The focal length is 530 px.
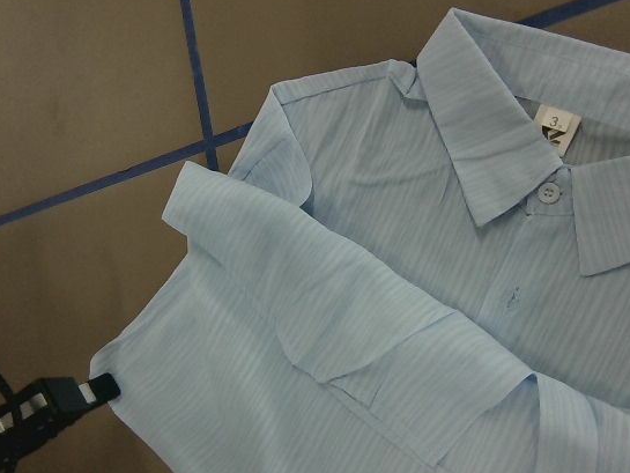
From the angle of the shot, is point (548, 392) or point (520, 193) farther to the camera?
point (520, 193)

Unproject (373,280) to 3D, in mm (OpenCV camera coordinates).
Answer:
(37, 28, 338)

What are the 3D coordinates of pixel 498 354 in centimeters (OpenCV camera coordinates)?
(10.6, 6.8, 30.6)

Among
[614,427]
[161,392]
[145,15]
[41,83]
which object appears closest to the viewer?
[614,427]

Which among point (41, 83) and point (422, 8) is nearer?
point (422, 8)

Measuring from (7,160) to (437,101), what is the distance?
444 mm

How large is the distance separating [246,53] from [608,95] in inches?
10.23

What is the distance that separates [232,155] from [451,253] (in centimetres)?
18.8

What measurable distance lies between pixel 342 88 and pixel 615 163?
18.3 cm

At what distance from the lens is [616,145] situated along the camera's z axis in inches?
11.86

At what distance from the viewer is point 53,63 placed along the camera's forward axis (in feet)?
1.732

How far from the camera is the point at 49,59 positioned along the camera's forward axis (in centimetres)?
53.1

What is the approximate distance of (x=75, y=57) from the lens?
51.4cm

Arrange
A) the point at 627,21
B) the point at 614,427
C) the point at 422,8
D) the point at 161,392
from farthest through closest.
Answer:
the point at 161,392
the point at 422,8
the point at 627,21
the point at 614,427

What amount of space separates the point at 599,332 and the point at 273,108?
26.8cm

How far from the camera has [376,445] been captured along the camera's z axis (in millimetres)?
336

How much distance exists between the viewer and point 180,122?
0.450 m

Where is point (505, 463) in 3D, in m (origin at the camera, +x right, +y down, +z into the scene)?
(0.109, 0.130, 0.303)

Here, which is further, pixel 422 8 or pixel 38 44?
pixel 38 44

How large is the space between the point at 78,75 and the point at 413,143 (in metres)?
0.340

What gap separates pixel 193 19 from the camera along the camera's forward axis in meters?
0.450

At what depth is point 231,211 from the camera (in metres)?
0.380

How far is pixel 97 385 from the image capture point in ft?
1.391
